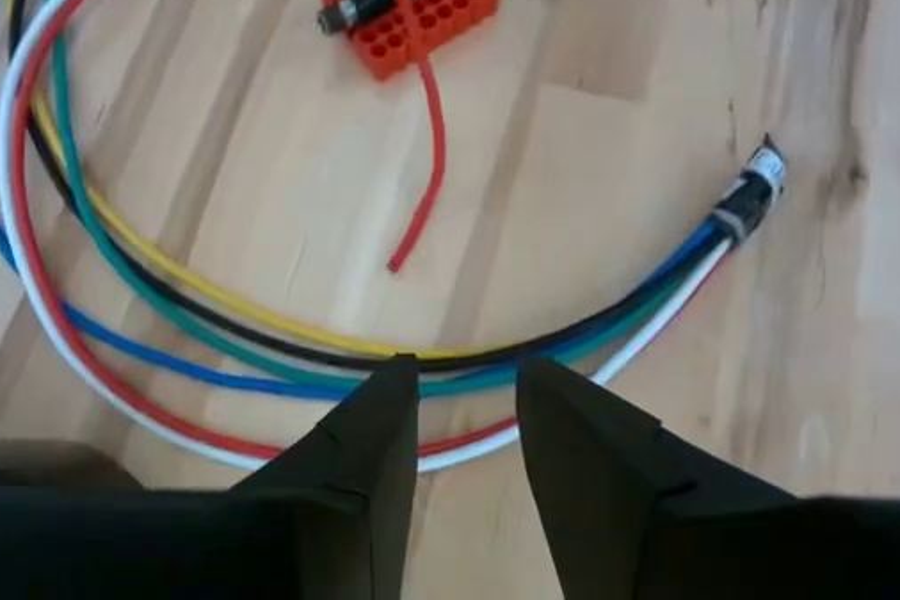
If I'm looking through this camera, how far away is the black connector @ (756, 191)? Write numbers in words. Twenty centimetres.
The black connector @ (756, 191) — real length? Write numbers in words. Four centimetres.
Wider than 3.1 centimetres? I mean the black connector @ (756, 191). No.
